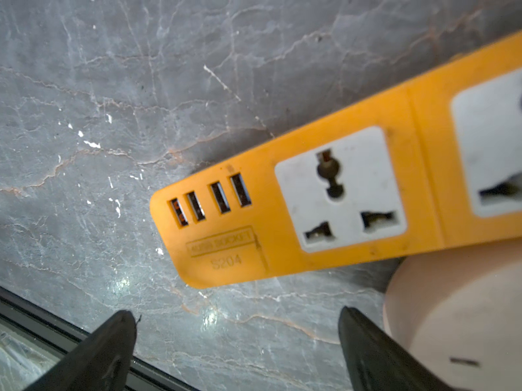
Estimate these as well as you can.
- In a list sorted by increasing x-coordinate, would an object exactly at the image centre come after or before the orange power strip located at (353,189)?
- Before.
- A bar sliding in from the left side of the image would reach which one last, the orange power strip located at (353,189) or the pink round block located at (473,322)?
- The pink round block.
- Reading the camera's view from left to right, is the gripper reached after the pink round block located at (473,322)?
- No.
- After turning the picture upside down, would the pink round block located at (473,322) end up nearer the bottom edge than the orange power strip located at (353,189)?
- No.
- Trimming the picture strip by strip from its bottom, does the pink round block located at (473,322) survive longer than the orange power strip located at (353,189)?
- No.
